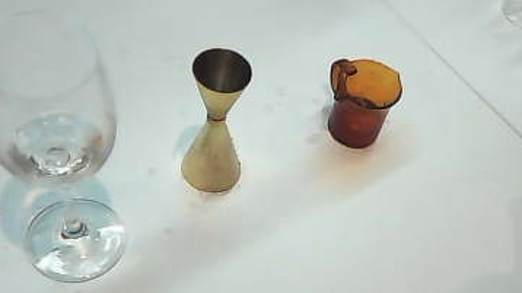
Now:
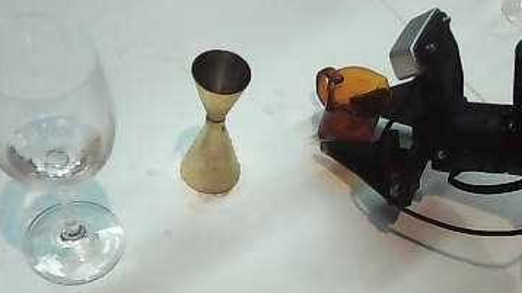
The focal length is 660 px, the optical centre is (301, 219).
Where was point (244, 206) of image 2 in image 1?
[245, 204]
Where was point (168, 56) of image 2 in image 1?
[168, 55]
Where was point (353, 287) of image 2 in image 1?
[354, 286]
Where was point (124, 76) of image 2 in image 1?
[125, 75]
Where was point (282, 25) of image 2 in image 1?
[282, 24]
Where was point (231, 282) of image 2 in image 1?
[231, 280]
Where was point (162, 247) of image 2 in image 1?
[163, 245]
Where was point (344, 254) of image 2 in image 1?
[345, 253]
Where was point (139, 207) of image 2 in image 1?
[140, 206]
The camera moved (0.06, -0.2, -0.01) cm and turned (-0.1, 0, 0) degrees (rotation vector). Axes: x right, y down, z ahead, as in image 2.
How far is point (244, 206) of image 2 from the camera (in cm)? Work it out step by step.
In image 1: (245, 204)
Lens distortion: small
Corrected for the turn = (245, 204) rotated by (0.1, 0, 0) degrees = (245, 203)
Shift in y = 203 − 206 = -3 px, too small to triangulate
Depth by eye ≈ 56.7 cm
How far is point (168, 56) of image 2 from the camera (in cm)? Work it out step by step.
In image 1: (168, 55)
Lens distortion: small
Corrected for the turn = (168, 55) rotated by (0.1, 0, 0) degrees = (168, 54)
Shift in y = 54 − 56 = -2 px, too small to triangulate
Depth by eye ≈ 64.1 cm
